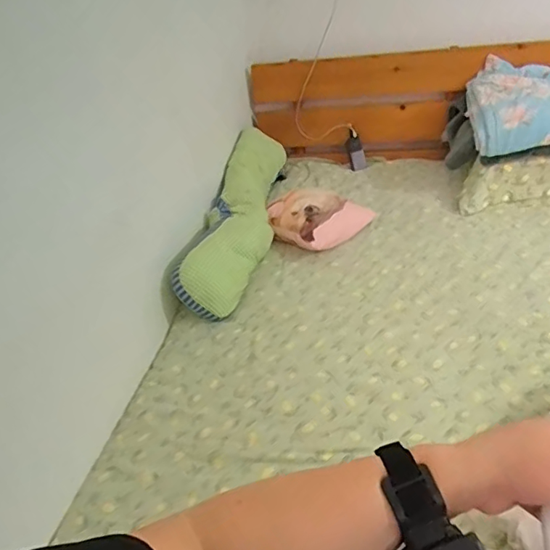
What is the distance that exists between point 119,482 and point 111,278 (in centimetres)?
39.5

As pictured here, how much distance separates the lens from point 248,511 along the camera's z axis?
1.153ft

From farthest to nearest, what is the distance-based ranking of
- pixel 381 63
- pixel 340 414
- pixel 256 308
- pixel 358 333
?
pixel 381 63, pixel 256 308, pixel 358 333, pixel 340 414

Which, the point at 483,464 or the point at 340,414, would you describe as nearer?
the point at 483,464

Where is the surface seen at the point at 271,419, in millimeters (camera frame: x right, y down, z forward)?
(-6, 284, 995)

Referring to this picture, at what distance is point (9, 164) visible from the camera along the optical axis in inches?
15.60

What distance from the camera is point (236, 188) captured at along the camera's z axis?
1.473 metres

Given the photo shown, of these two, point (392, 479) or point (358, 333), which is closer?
point (392, 479)

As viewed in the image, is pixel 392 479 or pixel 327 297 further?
pixel 327 297

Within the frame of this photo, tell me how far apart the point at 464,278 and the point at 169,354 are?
765 millimetres

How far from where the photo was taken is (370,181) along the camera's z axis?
5.749 ft

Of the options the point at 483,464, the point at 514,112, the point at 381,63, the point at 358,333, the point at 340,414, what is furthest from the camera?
the point at 381,63

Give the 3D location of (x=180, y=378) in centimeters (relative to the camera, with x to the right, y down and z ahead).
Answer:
(-21.0, 22.9, 111.7)

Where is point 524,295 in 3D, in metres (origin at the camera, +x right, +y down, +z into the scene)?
(0.604, 0.050, 1.218)

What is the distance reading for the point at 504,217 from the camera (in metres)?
1.483

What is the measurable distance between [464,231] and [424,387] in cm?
61.0

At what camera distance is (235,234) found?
128.1 centimetres

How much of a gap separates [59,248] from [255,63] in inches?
54.76

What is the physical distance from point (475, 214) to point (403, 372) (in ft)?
2.268

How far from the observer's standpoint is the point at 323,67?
1.774 metres

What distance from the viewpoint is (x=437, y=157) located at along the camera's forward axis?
5.907 ft

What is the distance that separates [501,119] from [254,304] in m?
0.892

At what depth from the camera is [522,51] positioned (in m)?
1.654
